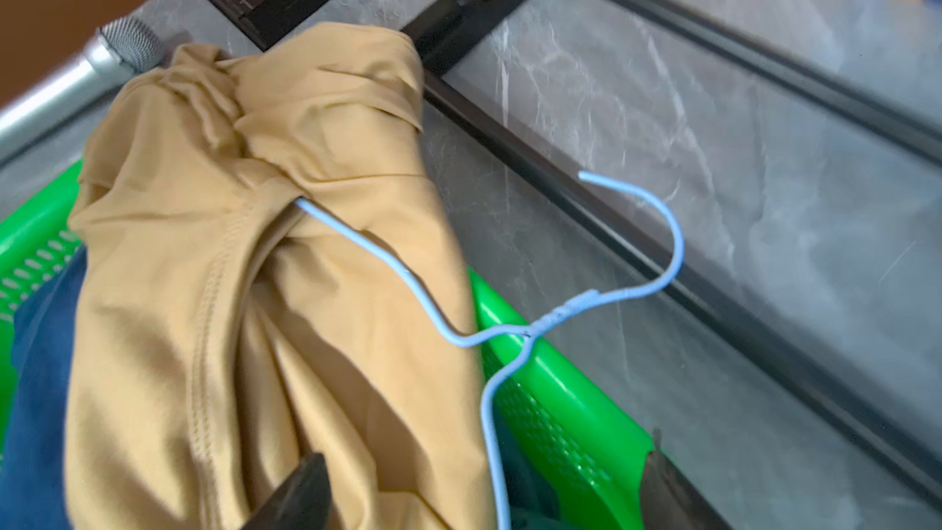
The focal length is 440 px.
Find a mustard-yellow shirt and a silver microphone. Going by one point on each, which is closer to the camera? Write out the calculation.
Mustard-yellow shirt: pixel (278, 285), depth ~ 19.8 cm
Silver microphone: pixel (43, 109), depth ~ 40.7 cm
Comparison: 19.8 < 40.7
Answer: mustard-yellow shirt
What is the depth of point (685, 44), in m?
0.35
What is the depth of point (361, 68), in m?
0.22
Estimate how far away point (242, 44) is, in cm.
43.4
